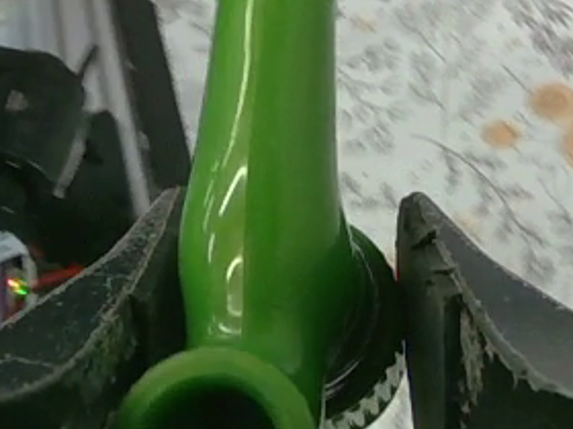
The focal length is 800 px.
Relative to the camera, the surface at x=459, y=205 sits at a depth of 0.460 m.
The Euclidean distance from the surface at x=287, y=280 to the surface at x=375, y=395 measures 0.035 m.
Along the optical axis, the surface at x=416, y=11 is offset behind the surface at x=387, y=372 by 0.429 m.
